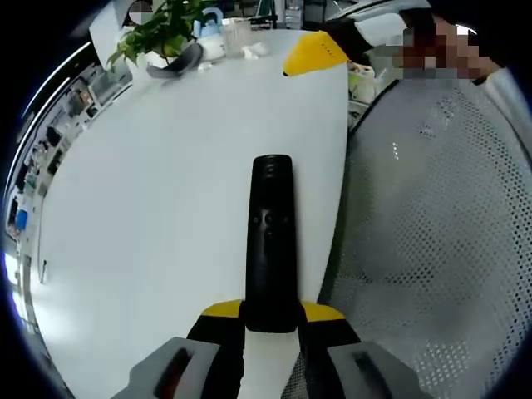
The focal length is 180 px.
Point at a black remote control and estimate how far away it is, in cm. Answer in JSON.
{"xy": [272, 307], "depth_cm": 10.2}
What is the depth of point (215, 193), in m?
0.163
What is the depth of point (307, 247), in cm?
13.9
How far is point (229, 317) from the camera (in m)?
0.078
